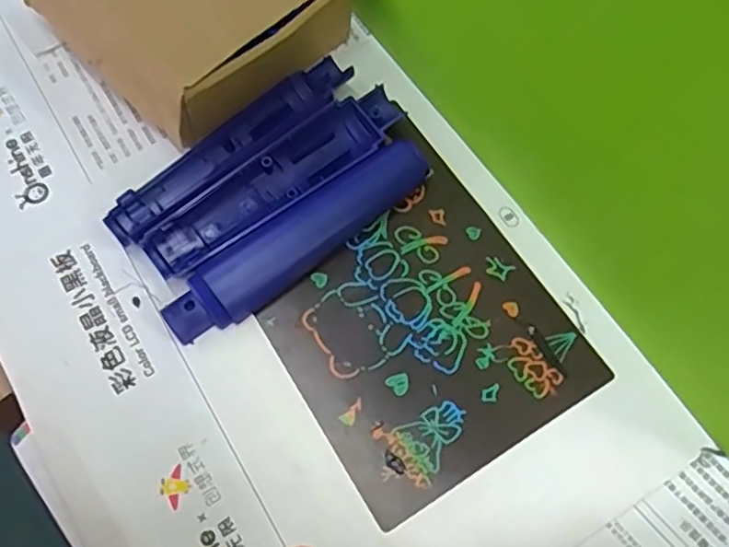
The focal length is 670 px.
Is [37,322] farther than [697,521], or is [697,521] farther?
[37,322]

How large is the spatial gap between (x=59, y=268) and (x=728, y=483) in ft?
1.221

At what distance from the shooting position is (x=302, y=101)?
40.3 cm

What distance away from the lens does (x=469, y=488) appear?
0.334m

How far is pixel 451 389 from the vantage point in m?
0.353

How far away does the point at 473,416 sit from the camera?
13.67 inches

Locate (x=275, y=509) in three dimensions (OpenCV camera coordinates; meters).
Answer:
(-0.043, 0.115, 0.326)

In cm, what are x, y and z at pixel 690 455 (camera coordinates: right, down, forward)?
(16.4, 9.1, 33.6)

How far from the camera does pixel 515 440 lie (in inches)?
13.46

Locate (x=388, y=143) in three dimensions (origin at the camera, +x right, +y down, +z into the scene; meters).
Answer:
(0.014, -0.077, 0.392)

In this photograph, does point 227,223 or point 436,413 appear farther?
point 227,223

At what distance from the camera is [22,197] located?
1.295 feet

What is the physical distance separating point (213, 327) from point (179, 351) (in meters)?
0.022

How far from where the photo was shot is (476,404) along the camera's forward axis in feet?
1.148

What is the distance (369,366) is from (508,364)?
0.074 m

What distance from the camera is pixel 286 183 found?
39.8cm

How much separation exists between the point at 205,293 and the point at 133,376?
0.188 ft

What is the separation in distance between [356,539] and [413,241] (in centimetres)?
16.2

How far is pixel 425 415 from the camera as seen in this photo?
34.7 cm

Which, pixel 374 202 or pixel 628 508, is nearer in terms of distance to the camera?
pixel 628 508

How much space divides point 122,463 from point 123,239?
121mm
